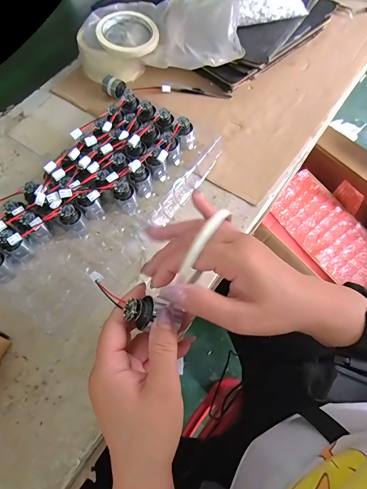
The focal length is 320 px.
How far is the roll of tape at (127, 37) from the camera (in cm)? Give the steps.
Opposite edges: (95, 34), (159, 34)
True size ≈ 10.1 cm
Apparent size = 159 − 95 = 64 px
Depth = focal length × true size / apparent size = 320 × 10.1 / 64 = 50.5 cm
